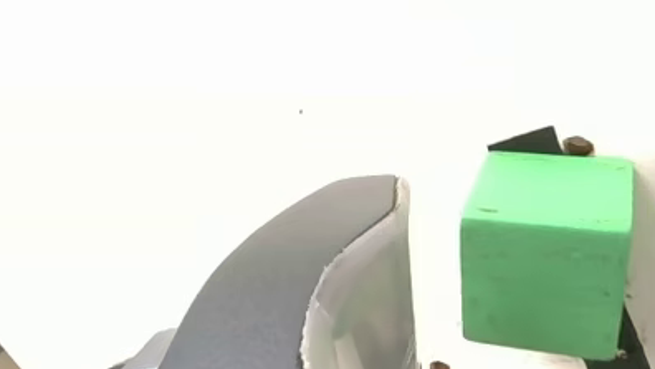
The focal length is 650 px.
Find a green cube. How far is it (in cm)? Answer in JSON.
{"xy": [548, 252], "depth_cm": 15.6}
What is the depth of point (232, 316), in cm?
8.4
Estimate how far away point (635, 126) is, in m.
0.17
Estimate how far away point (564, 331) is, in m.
0.17
